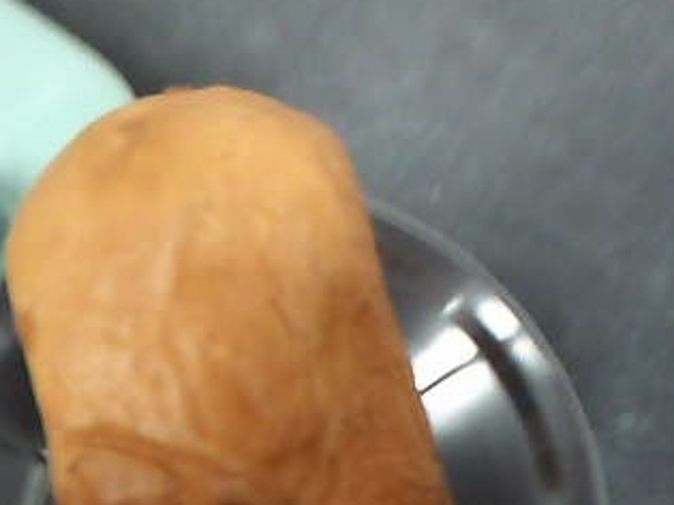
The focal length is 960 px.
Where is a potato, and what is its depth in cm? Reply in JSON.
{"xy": [232, 433], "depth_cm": 10.8}
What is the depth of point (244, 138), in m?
0.120
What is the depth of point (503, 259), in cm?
38.7
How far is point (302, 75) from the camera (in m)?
0.402
